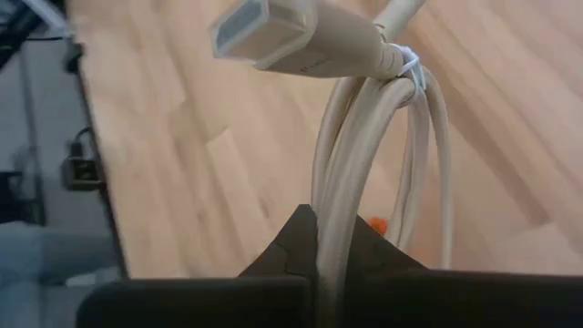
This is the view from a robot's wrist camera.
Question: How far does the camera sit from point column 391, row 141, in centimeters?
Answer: 29

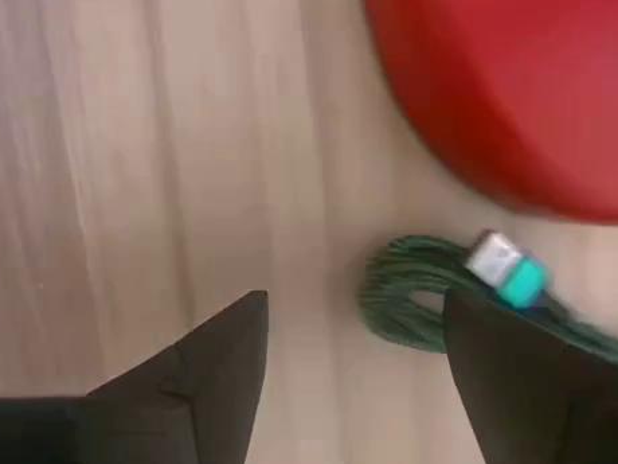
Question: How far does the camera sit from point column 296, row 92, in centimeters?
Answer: 11

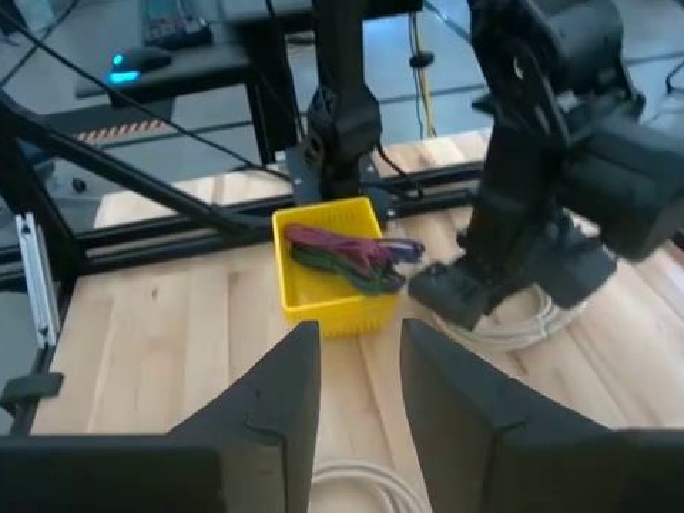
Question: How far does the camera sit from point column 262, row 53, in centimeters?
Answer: 95

